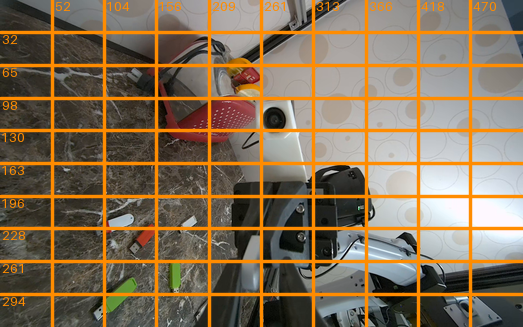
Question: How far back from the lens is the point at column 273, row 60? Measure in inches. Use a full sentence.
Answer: The estimated depth of the point at column 273, row 60 from the camera is 28.9 inches.

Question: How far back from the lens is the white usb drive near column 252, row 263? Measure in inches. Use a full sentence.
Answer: The white usb drive near column 252, row 263 sits 3.6 inches from the camera.

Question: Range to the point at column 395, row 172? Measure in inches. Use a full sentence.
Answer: The camera's distance to the point at column 395, row 172 comes out to 26.5 inches.

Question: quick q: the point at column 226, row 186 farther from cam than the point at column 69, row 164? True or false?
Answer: True

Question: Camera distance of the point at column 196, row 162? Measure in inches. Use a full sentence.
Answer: The point at column 196, row 162 is at a depth of 20.8 inches.

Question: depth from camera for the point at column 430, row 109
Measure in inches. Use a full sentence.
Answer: From the viewpoint of this photo, the point at column 430, row 109 is 24.1 inches away.

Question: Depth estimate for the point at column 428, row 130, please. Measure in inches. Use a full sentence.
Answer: The point at column 428, row 130 appears at a camera distance of 24.6 inches.

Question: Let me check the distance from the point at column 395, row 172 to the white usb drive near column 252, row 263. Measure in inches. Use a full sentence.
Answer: Taking depth into account, the point at column 395, row 172 and the white usb drive near column 252, row 263 are 30.4 inches apart.

